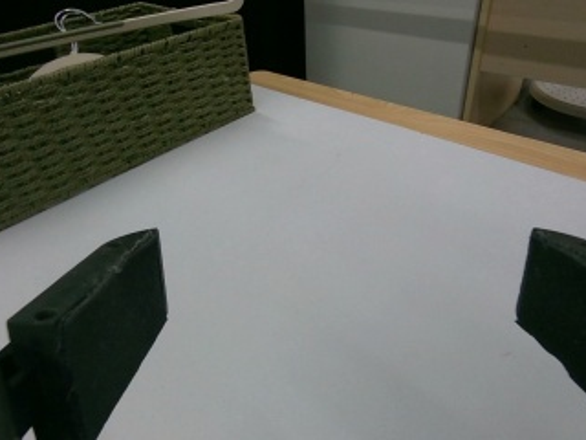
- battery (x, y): no battery in view
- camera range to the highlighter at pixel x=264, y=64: can't see any highlighter
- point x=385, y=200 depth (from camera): 36.5 centimetres
